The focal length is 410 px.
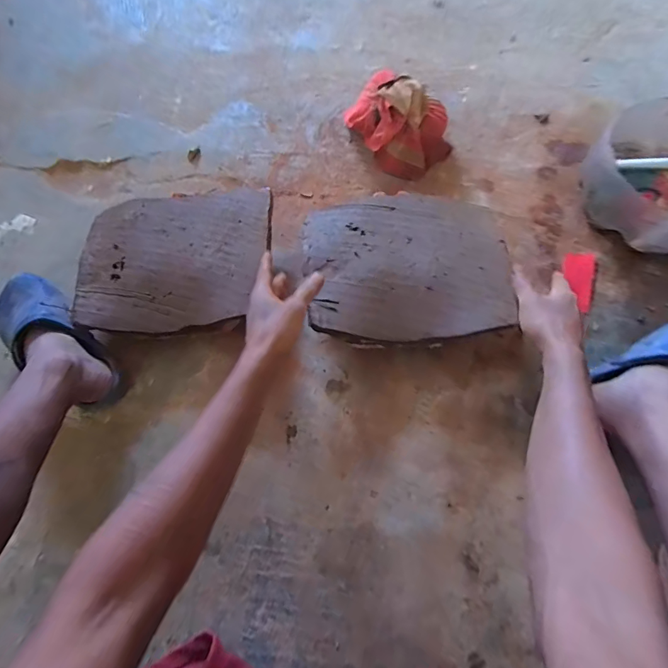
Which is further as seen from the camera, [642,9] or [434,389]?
[642,9]

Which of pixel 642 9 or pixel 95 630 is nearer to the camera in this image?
pixel 95 630

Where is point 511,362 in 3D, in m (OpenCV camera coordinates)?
(0.281, 0.042, 0.671)

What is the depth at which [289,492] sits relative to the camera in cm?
61.2

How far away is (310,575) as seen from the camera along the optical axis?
587mm

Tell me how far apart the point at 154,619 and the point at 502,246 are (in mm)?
625

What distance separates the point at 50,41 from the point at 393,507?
4.071ft

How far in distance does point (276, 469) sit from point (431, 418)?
23.9cm

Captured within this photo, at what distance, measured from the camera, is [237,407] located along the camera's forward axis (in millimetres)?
421

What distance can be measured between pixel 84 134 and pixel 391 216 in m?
0.67

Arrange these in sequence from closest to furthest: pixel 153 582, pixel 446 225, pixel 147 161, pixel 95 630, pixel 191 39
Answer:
pixel 95 630 < pixel 153 582 < pixel 446 225 < pixel 147 161 < pixel 191 39

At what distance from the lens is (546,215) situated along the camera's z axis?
0.73 meters

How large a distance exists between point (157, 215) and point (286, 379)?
35.9 cm

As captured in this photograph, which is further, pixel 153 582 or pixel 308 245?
pixel 308 245

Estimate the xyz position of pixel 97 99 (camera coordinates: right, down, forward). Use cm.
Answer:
(-51.1, -50.9, 83.5)

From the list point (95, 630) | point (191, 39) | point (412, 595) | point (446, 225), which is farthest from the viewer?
point (191, 39)

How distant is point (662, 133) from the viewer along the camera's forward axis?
692mm

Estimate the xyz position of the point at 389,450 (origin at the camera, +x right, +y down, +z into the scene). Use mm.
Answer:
(80, 165, 625)

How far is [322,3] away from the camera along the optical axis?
922 mm

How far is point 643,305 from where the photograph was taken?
2.196 ft

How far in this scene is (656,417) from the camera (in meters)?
0.49

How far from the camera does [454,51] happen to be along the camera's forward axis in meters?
0.86

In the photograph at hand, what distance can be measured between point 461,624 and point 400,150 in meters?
0.71
